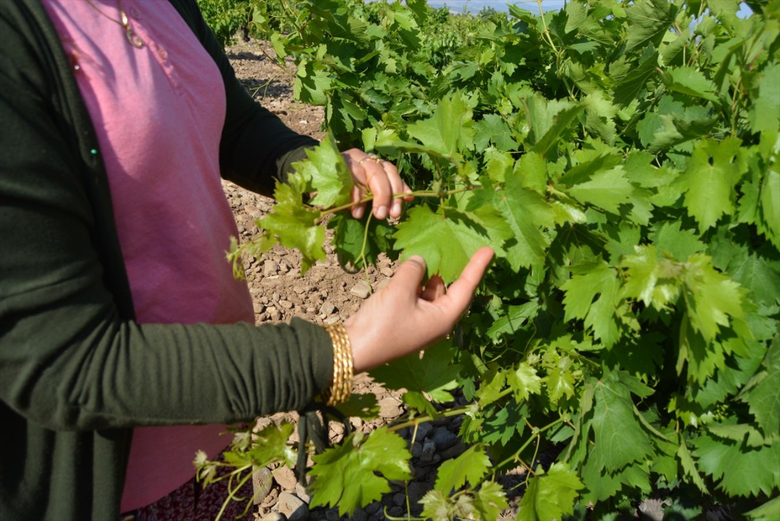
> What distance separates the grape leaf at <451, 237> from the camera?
Maybe 28 inches.
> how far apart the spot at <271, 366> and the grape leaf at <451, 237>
About 8 inches apart.
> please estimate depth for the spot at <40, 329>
Its depth is about 23 inches.
